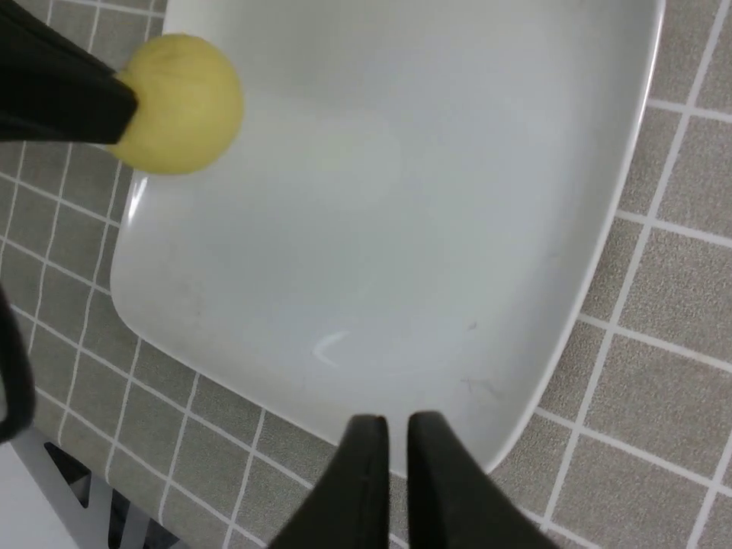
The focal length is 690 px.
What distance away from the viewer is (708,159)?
0.241 metres

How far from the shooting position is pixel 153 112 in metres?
0.270

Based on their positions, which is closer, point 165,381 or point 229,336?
point 229,336

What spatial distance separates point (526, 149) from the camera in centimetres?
27.2

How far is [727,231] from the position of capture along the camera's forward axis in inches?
9.34

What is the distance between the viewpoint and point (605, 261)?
0.257 meters

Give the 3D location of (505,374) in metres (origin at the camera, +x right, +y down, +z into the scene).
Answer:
(0.054, 0.039, 0.267)

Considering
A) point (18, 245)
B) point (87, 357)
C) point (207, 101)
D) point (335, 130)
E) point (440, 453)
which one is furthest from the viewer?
point (18, 245)

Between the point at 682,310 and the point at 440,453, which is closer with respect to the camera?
the point at 440,453

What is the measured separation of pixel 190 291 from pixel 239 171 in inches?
2.68

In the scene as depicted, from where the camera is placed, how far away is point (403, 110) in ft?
0.993

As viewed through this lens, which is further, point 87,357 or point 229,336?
point 87,357

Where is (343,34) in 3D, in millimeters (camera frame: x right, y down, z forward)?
(-10, -110, 321)

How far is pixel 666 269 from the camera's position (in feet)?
0.809

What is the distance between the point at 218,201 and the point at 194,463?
0.140m

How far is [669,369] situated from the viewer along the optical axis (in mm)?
245

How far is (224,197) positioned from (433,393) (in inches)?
5.94

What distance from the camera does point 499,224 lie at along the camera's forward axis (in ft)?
0.908

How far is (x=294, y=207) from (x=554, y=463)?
0.164 metres

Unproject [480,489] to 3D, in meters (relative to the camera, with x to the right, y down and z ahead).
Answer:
(0.015, 0.027, 0.087)

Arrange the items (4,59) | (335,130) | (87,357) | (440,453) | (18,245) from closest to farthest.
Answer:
(440,453)
(4,59)
(335,130)
(87,357)
(18,245)

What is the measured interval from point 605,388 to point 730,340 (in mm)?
45

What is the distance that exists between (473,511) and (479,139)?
0.220 metres
